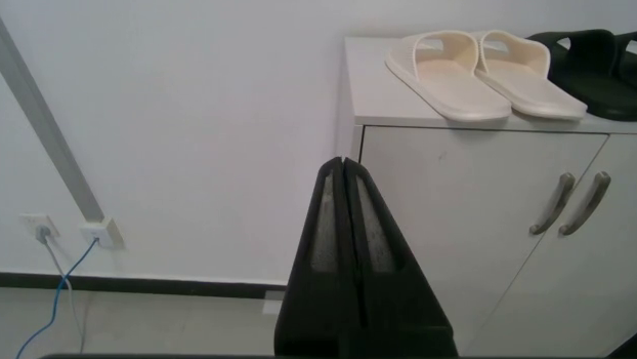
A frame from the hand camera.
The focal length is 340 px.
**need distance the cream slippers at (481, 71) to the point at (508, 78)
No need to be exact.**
Estimated: 2 cm.

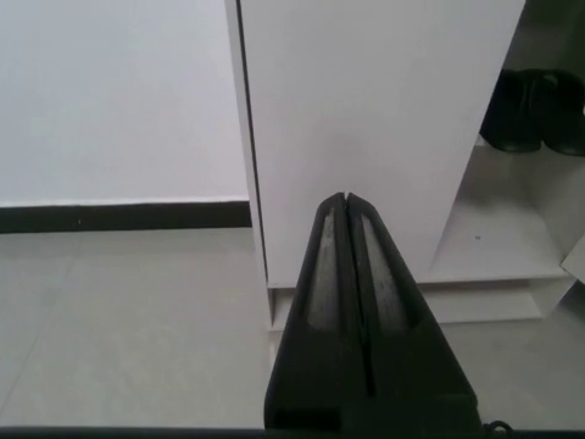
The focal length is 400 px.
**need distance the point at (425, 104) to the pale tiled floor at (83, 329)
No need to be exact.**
Estimated: 46 cm.

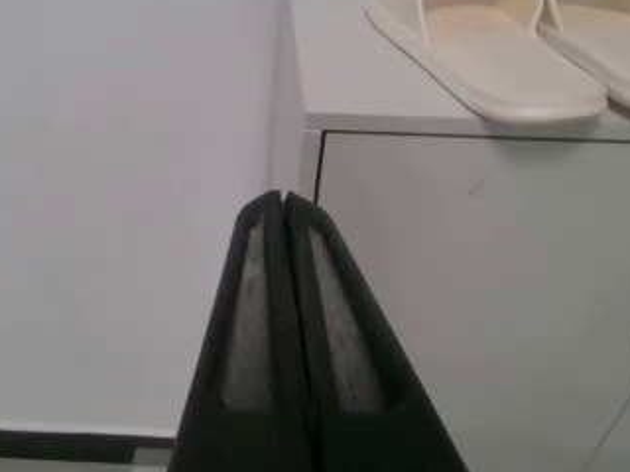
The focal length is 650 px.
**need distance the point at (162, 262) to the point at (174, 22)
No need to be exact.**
Estimated: 19 cm.

